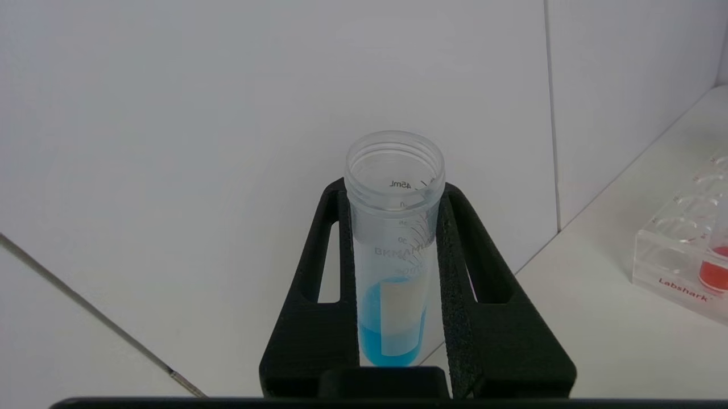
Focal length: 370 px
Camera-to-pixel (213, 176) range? Measured from the camera, pixel (213, 176) is 211 millimetres away.
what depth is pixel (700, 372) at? The photo places pixel (700, 372) at a depth of 312 millimetres.
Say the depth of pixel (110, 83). Pixel (110, 83) has a depth from the camera of 169 millimetres.
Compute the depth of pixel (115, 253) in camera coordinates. Pixel (115, 253) sits 196 millimetres from the camera.
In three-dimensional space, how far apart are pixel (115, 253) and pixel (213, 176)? The direct distance between pixel (115, 253) and pixel (213, 176) works out to 65 millimetres.
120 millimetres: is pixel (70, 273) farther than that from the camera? yep
